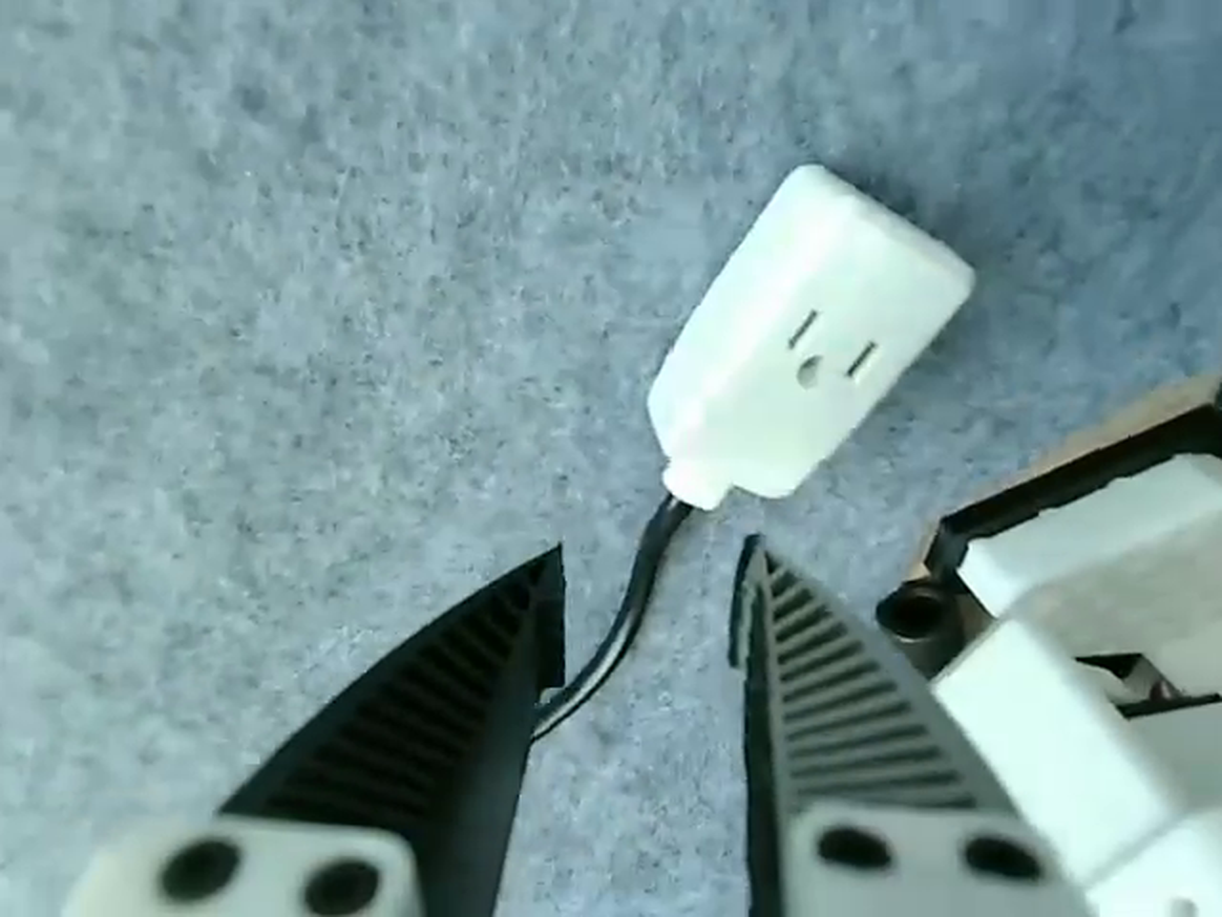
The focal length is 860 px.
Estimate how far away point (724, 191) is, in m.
0.136
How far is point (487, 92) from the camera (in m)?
0.123
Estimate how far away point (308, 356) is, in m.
0.139
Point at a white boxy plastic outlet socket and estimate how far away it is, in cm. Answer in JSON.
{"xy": [802, 344], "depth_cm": 13.1}
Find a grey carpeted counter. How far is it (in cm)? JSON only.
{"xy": [289, 287], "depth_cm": 13.3}
